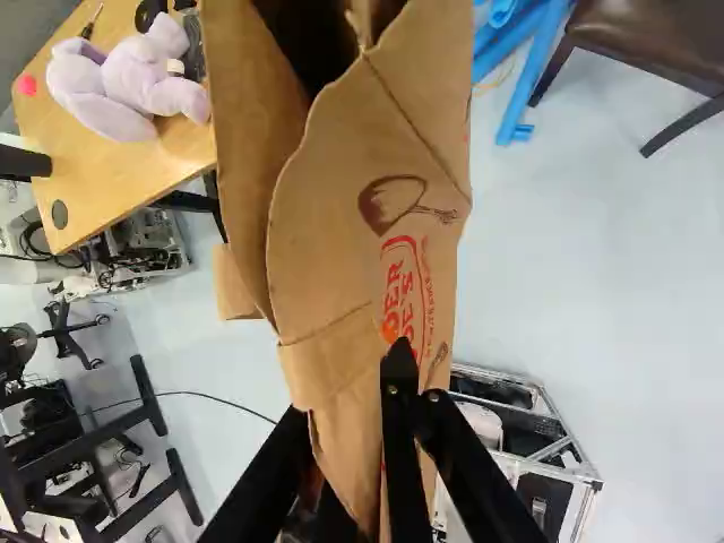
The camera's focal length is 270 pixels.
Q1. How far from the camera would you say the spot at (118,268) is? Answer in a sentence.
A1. The spot at (118,268) is at a depth of 122.7 centimetres.

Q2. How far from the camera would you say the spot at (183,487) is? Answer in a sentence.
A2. The spot at (183,487) is at a depth of 182.6 centimetres.

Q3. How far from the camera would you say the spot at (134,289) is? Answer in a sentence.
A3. The spot at (134,289) is at a depth of 165.5 centimetres.

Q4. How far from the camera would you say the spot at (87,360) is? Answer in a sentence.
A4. The spot at (87,360) is at a depth of 194.3 centimetres.

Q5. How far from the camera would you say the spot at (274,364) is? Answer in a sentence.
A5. The spot at (274,364) is at a depth of 153.0 centimetres.

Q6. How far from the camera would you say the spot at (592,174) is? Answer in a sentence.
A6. The spot at (592,174) is at a depth of 98.9 centimetres.

